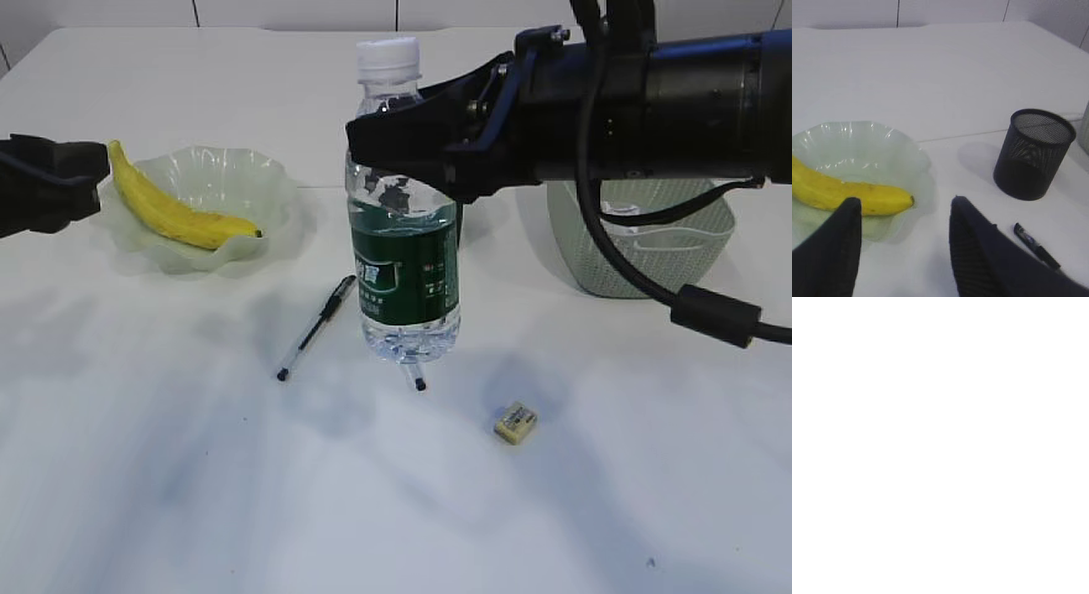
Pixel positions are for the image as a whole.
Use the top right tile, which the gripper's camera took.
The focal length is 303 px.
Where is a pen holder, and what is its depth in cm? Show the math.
Location: (1033, 155)
Edges: (1007, 194), (1051, 112)
Span in pixels = √((1051 − 1007)² + (194 − 112)²) = 93 px
Real span ≈ 13.2 cm
Depth = focal length × real span / span in pixels = 303 × 13.2 / 93 = 43.0 cm
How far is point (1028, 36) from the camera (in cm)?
98.6
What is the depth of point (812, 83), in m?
0.669
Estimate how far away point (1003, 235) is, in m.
0.089
